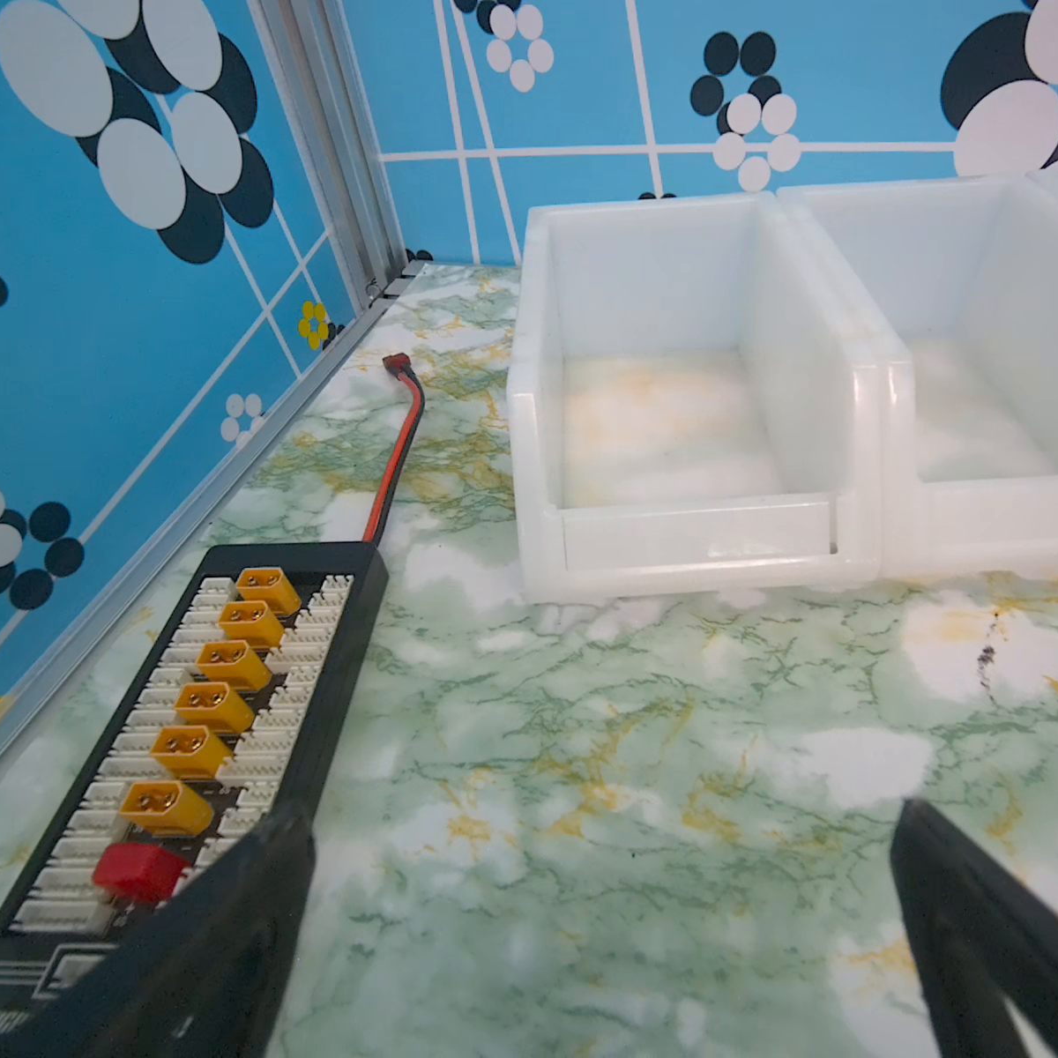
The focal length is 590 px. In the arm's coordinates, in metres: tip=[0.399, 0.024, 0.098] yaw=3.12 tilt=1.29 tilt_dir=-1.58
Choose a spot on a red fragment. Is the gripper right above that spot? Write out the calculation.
Red fragment: at (140, 872)
Spot straight below the gripper: (606, 968)
Offset right in the image: about -0.117 m
Offset up in the image: about 0.015 m
Image right, in the arm's axes = (cos(yaw), sin(yaw)) = (cos(3.12), sin(3.12)) = (-1.000, 0.022)
Image up, in the arm's axes = (-sin(yaw), cos(yaw)) = (-0.022, -1.000)
Move = offset right * image right + offset up * image up = -0.117 * (-1.000, 0.022) + 0.015 * (-0.022, -1.000) = (0.117, -0.018) m
Target = tip + move = (0.399, 0.024) + (0.117, -0.018) = (0.516, 0.006) m
Length of the move = sqrt(0.117^2 + (-0.018)^2) = 0.118 m
Lined up (within 0.02 m)? 0.118 >= 0.02, so no
